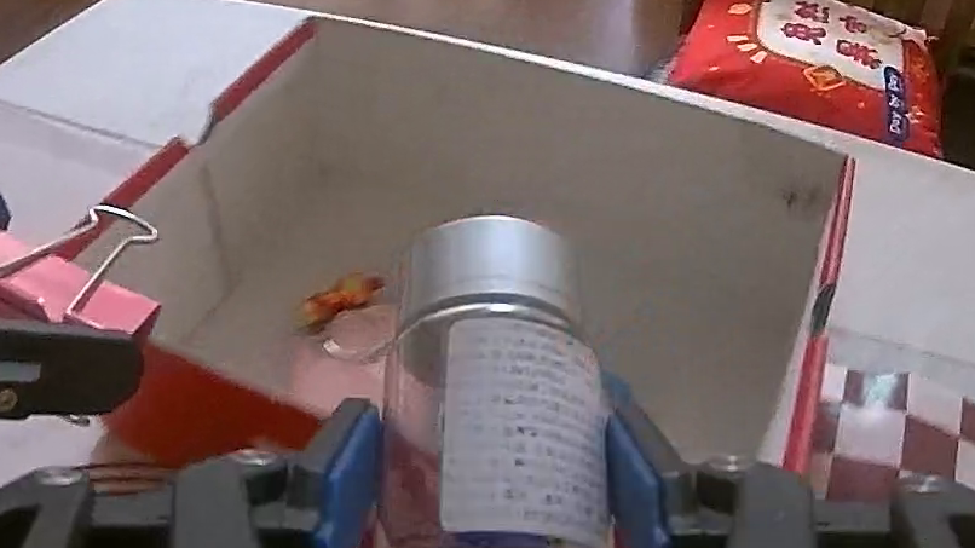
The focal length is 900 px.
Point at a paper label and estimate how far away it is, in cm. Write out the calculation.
Location: (525, 415)
Opposite edges: (441, 431), (603, 434)
Apparent size = sqrt((603 - 441)^2 + (434 - 431)^2) = 162 px
True size: about 2.4 cm
Distance = focal length * true size / apparent size = 900 * 2.4 / 162 = 13.3 cm
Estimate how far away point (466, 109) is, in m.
0.449
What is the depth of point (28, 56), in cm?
61.3
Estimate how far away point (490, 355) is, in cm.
13.7
